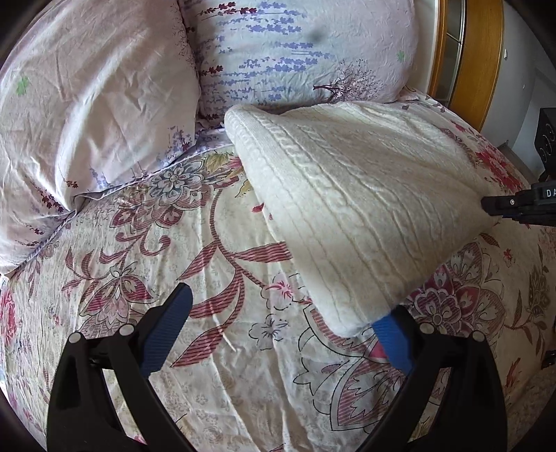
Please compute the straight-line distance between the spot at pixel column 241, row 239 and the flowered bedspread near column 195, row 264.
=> 0.041 metres
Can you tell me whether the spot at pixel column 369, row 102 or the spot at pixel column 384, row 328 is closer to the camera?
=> the spot at pixel column 384, row 328
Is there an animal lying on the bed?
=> No, there is no animal on the bed.
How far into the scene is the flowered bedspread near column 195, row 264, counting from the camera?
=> 0.152 metres
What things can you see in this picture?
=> There is a flower-patterned bed cover, a couple of pillows, a pale draped cloth or garment, and some black gripper parts.
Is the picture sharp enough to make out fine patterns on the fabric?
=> Yes, the image is clear enough to make out fine patterns on the fabric.
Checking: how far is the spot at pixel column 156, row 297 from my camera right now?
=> 0.135 metres
